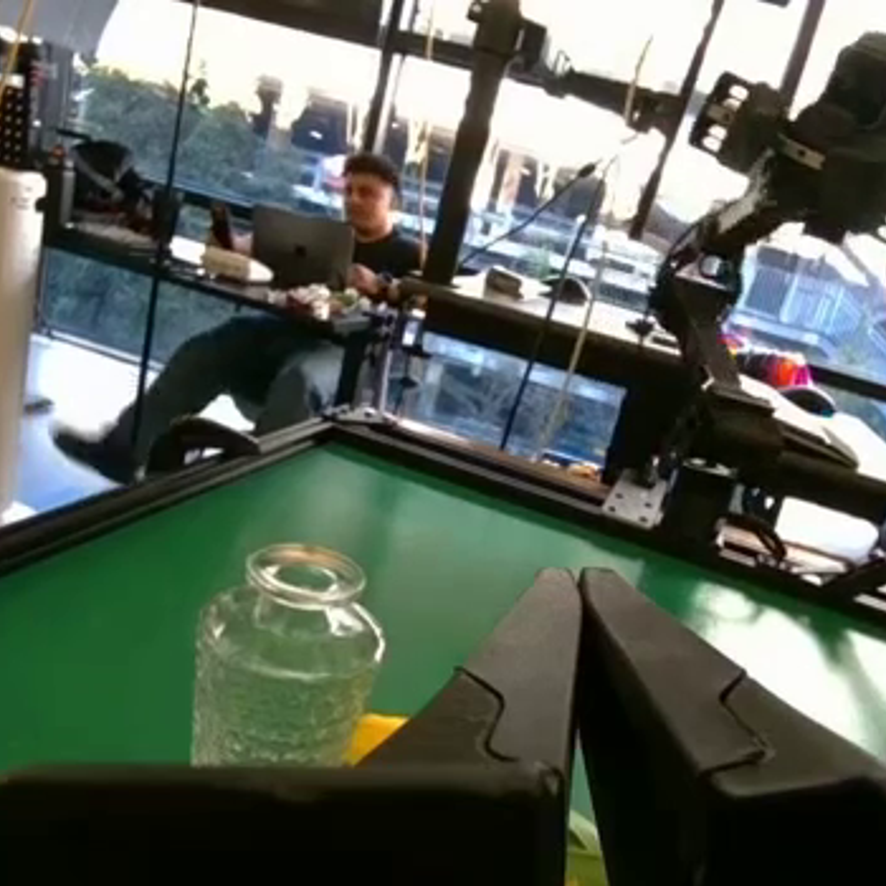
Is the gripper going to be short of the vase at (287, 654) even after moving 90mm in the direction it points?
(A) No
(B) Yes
B
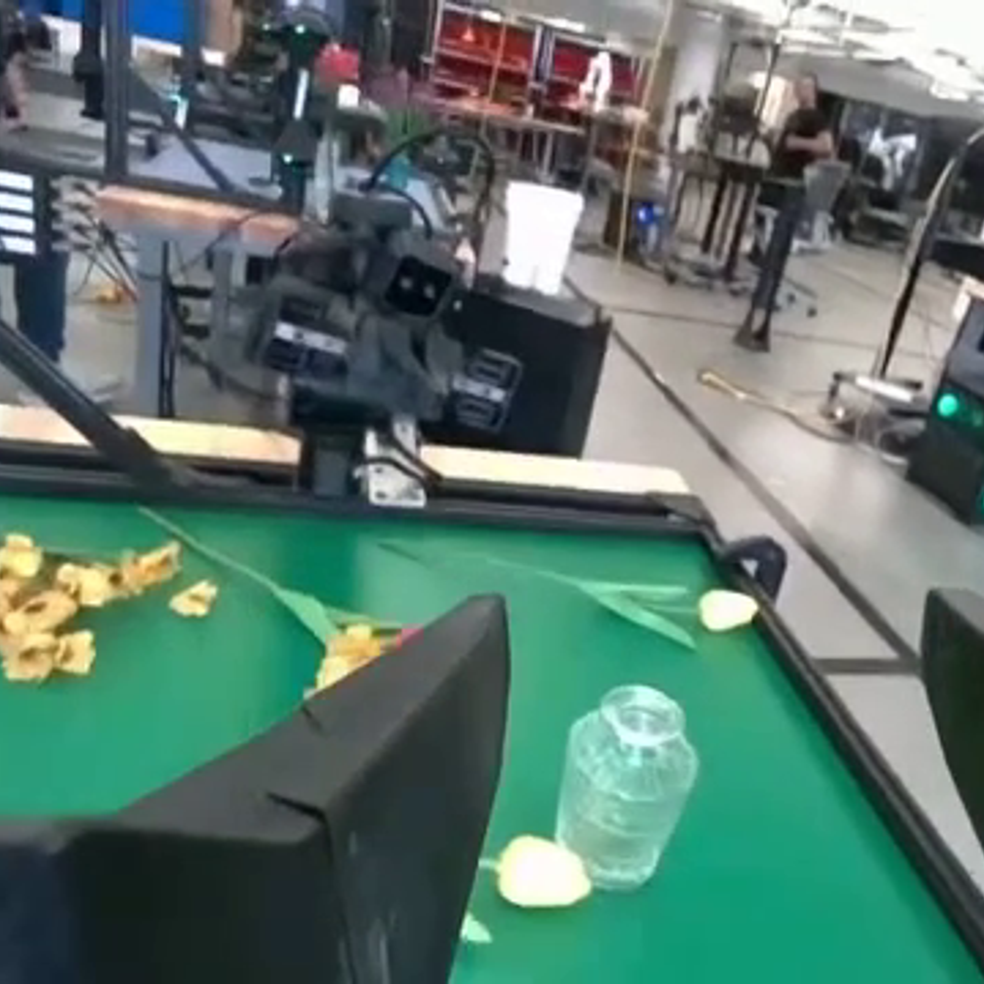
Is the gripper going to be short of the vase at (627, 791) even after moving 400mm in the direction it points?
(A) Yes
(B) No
B
